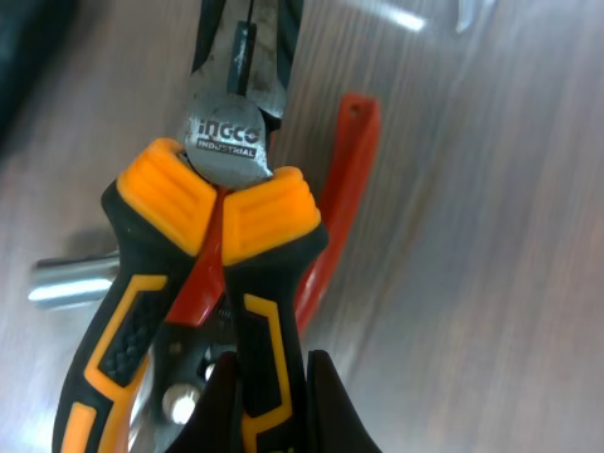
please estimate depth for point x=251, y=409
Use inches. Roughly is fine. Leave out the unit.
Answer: 3
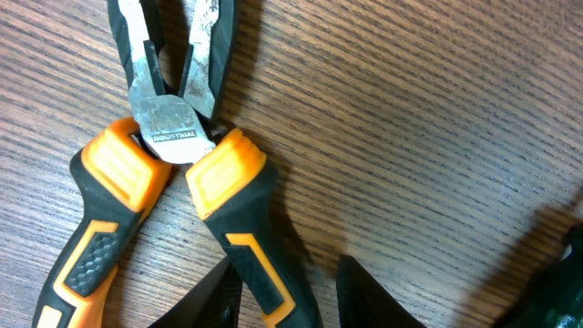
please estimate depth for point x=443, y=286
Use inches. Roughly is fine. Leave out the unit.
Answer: 4
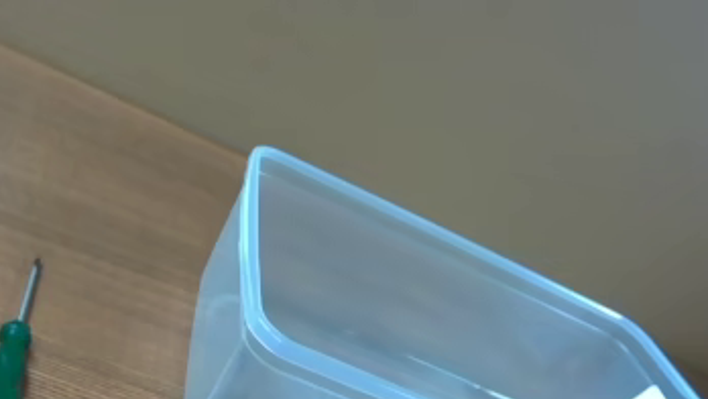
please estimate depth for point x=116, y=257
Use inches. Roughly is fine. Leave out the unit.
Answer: 15
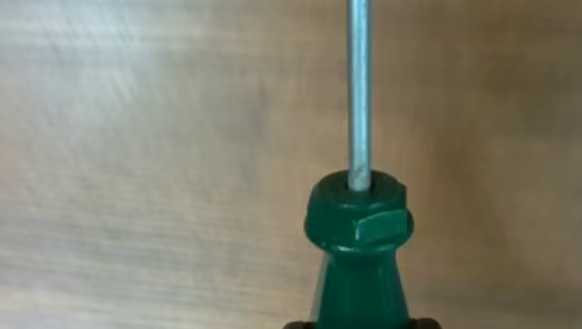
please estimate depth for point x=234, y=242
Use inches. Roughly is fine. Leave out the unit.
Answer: 6
